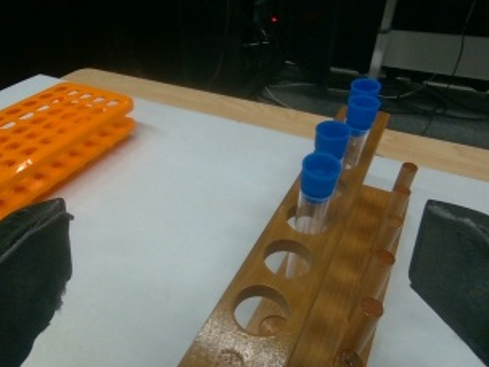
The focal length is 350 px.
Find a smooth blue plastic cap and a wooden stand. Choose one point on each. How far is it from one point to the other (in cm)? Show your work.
Smooth blue plastic cap: pixel (364, 105), depth: about 19.7 cm
Wooden stand: pixel (295, 342), depth: about 13.1 cm
Difference in the image plane: about 12.0 cm
Depth difference = 19.7 - 13.1 = 6.6 cm
Distance = sqrt(difference in the image plane^2 + depth difference^2) = sqrt(12.0^2 + 6.6^2) = 13.7 cm
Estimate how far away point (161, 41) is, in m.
1.56
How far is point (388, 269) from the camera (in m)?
0.17
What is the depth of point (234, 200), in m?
0.32
